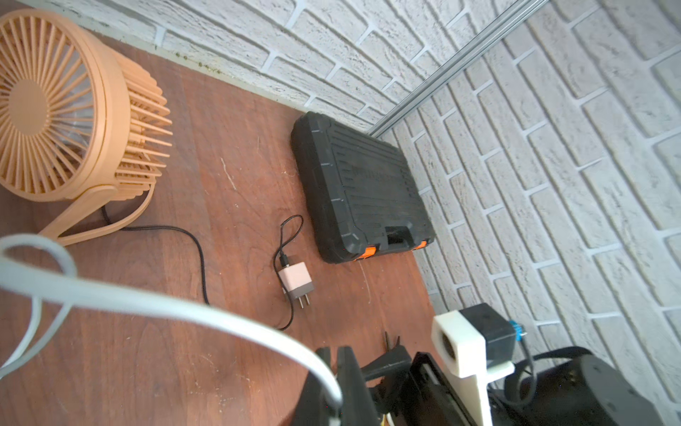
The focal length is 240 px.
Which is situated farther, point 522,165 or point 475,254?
point 475,254

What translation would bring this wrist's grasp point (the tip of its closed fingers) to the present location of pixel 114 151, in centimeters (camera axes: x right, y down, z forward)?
(-16.5, -9.7, 8.2)

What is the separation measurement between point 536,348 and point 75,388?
787 millimetres

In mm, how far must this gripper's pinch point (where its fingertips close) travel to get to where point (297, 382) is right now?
275

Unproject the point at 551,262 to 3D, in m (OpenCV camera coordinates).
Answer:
(0.482, 0.092, 0.533)

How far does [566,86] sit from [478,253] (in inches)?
15.17

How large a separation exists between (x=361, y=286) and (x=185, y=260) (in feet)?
1.008

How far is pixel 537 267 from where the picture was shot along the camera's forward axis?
0.549 meters

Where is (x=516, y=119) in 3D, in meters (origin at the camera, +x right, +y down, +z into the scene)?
(0.428, -0.220, 0.563)

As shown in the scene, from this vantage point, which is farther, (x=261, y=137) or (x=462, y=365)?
(x=261, y=137)

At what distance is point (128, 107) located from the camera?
0.182 meters

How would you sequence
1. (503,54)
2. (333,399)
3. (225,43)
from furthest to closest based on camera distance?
(503,54), (225,43), (333,399)

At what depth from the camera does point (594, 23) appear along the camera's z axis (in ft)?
1.555

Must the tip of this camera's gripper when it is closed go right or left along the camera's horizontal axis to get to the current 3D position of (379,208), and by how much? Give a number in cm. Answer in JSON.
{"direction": "right", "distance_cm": 8.9}

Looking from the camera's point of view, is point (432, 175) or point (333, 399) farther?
point (432, 175)

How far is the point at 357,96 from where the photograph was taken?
24.38 inches

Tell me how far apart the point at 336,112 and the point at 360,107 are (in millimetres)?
70

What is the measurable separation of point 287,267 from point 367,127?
0.542m

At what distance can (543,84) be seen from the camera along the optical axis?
52.9 centimetres

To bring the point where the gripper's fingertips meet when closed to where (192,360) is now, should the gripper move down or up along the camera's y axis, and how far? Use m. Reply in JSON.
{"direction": "down", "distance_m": 0.090}

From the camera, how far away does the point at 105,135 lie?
0.169 m

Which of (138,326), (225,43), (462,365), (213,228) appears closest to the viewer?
(462,365)

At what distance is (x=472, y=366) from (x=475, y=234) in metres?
0.528

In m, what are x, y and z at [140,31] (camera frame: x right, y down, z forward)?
(-0.293, -0.262, 0.357)

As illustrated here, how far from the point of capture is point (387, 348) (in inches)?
17.94

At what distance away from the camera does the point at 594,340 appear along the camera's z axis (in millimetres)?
491

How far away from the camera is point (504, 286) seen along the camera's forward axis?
59.1 centimetres
